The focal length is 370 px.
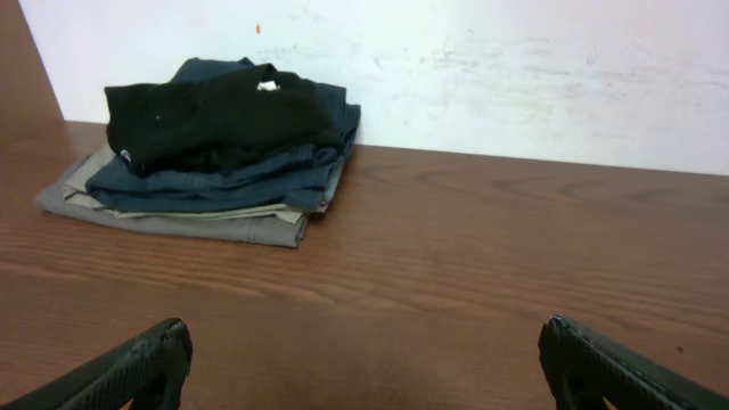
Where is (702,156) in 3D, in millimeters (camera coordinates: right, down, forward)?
(534, -79, 585)

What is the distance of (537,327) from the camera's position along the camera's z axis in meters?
0.309

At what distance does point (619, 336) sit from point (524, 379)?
0.105m

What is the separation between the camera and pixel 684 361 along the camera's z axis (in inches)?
11.36

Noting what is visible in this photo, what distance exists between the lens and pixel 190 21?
1.724 ft

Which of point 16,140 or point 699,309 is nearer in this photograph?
point 699,309

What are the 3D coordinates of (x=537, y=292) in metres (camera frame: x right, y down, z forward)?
(0.159, 0.081, 0.345)

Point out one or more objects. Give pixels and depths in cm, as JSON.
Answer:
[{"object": "white wall", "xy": [478, 68], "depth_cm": 53.7}]

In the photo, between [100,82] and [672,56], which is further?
[100,82]

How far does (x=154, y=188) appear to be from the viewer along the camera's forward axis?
1.175 ft

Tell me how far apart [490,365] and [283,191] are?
0.237 m

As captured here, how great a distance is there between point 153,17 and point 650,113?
750mm

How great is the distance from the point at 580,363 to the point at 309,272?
28.7 centimetres

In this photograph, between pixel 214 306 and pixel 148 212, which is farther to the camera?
pixel 148 212

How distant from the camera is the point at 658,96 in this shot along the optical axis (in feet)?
1.778

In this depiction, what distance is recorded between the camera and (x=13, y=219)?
38.2cm

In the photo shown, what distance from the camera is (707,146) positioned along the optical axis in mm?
575

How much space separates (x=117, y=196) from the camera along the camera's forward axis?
0.361m
